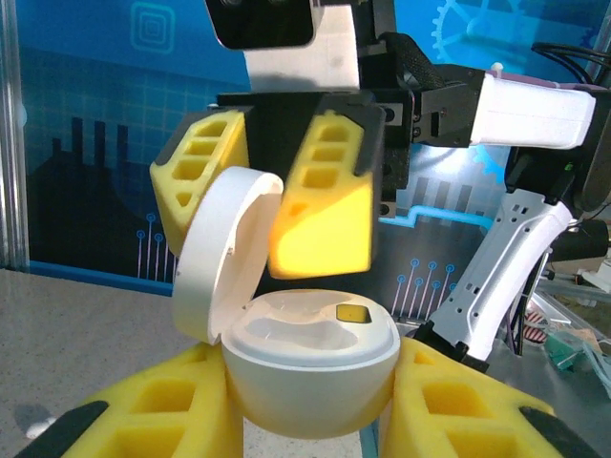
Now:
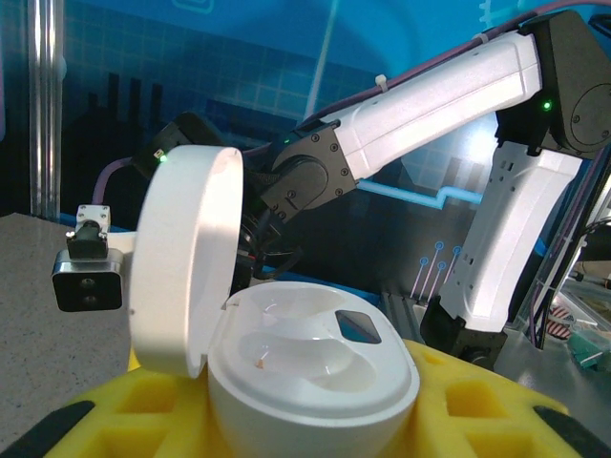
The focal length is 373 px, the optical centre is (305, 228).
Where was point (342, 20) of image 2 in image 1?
hidden
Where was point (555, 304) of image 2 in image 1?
[529, 310]
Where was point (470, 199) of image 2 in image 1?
[440, 216]
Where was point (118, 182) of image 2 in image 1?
[89, 225]
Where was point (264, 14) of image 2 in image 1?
[225, 51]
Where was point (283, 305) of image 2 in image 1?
moved
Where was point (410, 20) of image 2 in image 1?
hidden
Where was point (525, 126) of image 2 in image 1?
moved
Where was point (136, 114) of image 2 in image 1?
[102, 155]
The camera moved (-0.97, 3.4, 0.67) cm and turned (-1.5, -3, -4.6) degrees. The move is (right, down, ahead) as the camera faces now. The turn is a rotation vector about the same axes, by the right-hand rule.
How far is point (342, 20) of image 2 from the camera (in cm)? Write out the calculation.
Same point in image 1: hidden, so can't triangulate
Depth ≈ 63.2 cm
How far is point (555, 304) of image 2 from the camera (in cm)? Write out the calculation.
Same point in image 1: (529, 310)
Lens distortion: small
Corrected for the turn = (529, 310) rotated by (1.5, 3, 4.6) degrees = (548, 321)
Parallax in y = 321 - 304 = 17 px
Pixels from centre = 321 - 228 = 93 px
Depth = (focal length * move down - pixels from centre * move ahead) / parallax = (373 * 3.4 - 93 * 0.67) / 17 = (1268.2 - 62.31) / 17 = 1205.89 / 17 = 70.9 cm
